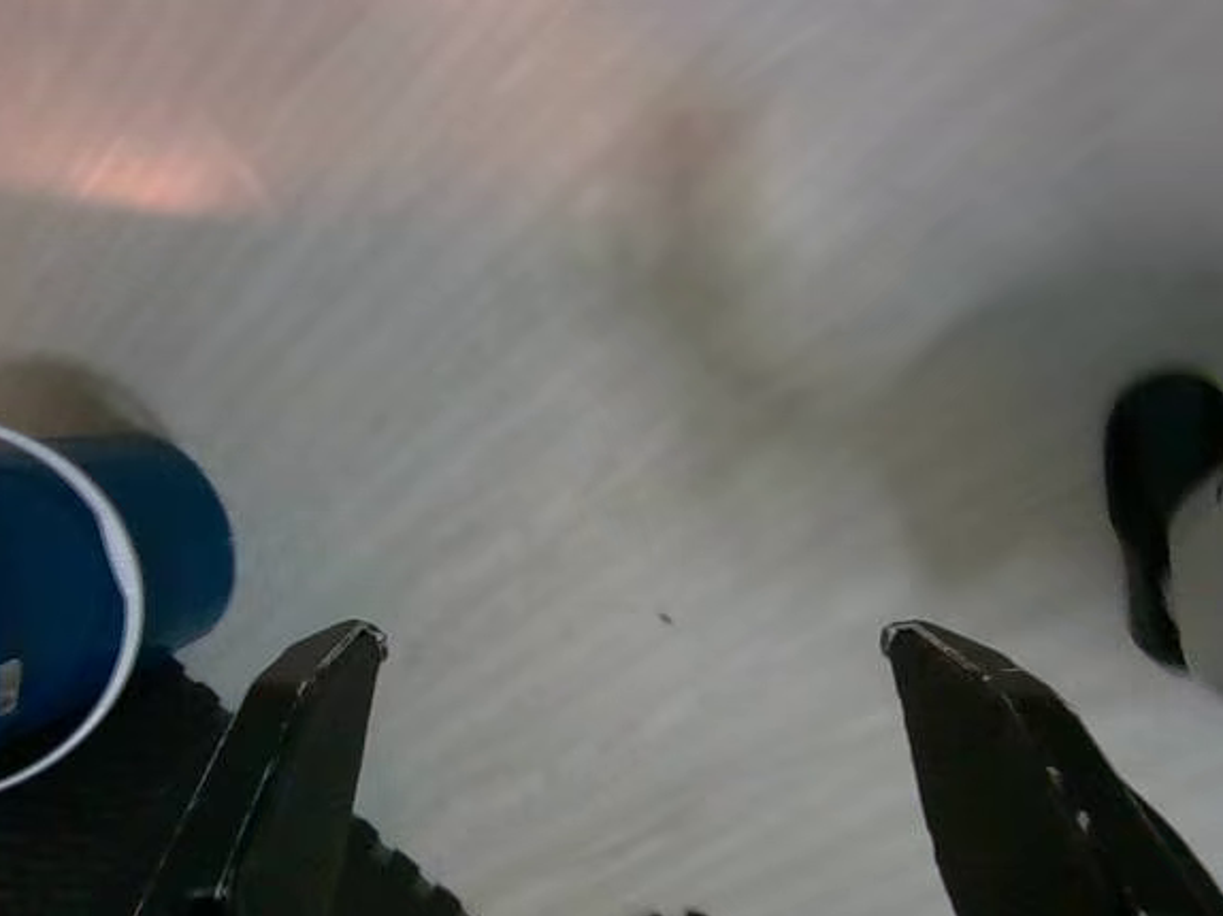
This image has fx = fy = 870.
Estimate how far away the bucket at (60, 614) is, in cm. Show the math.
True size: about 23.3 cm
Edge pixels: (60, 442), (60, 759)
Size in the image = 759 - 442 = 317 px
Distance = focal length * true size / size in the image = 870 * 23.3 / 317 = 63.9 cm
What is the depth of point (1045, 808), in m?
0.08
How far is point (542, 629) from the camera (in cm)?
67.8
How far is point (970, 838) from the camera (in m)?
0.09
